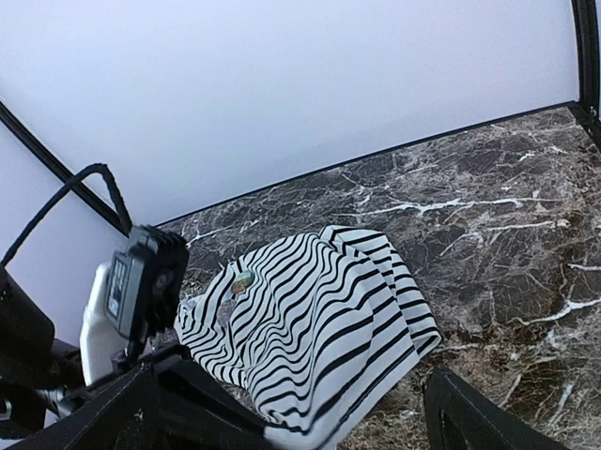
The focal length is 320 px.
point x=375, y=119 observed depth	0.512 m.
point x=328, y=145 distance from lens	0.575 m.
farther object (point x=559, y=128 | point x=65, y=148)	Point x=65, y=148.
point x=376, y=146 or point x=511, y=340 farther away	Point x=376, y=146.
